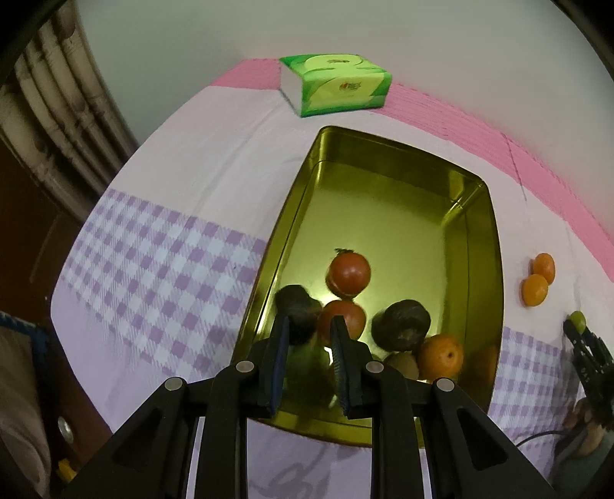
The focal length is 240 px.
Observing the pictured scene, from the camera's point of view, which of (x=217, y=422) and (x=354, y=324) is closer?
(x=217, y=422)

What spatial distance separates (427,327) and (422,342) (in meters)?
0.014

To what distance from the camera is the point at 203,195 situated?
0.700ft

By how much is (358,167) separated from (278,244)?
5.12 inches

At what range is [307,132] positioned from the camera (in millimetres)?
254

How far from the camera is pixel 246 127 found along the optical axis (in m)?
0.257

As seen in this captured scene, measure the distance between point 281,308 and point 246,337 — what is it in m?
0.029

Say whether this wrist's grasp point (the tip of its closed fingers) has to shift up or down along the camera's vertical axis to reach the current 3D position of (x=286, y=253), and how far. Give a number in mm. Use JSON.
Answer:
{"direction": "up", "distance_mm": 40}

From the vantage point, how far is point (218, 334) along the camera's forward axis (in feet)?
0.543

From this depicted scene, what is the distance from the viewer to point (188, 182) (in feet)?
0.723

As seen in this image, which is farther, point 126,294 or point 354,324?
point 126,294

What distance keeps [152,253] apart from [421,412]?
23.4cm

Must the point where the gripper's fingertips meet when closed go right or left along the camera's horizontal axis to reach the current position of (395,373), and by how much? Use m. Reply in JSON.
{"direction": "right", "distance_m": 0.030}

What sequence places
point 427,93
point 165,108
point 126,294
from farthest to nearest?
point 165,108 > point 427,93 > point 126,294

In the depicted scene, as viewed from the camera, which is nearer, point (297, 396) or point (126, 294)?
point (297, 396)

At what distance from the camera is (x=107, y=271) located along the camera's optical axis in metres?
0.180

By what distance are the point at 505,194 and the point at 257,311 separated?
353 millimetres

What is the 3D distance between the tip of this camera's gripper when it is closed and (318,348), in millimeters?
46

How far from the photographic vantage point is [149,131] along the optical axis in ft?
2.164

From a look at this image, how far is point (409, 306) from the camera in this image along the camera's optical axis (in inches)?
5.88

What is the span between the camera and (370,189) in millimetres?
221

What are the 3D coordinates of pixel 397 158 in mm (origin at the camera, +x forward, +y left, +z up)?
(202, -86, 98)

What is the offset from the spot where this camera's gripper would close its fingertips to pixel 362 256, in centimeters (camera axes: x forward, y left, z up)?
(3.7, -3.9, 3.8)

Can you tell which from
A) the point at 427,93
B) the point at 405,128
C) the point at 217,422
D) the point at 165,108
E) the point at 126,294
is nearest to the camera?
the point at 217,422

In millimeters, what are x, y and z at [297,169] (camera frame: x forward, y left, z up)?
(229, 11, 93)

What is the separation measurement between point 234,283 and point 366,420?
0.148 meters

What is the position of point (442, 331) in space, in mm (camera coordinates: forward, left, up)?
(171, -113, -60)
